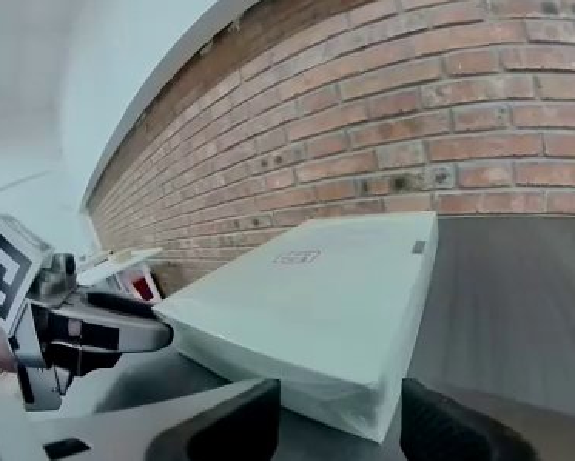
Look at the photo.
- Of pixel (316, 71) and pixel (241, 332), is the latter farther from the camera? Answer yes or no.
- no
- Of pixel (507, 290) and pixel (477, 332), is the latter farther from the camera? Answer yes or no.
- no
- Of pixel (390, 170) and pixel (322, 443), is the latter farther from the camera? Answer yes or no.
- no
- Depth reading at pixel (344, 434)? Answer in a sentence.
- Pixel (344, 434) lies at roughly 10.8 cm from the camera.
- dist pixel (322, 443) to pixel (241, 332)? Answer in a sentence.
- Pixel (322, 443) and pixel (241, 332) sit about 8.6 cm from each other.
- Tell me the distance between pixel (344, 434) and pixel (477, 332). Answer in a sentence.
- Between pixel (344, 434) and pixel (477, 332), the distance is 13.7 cm.
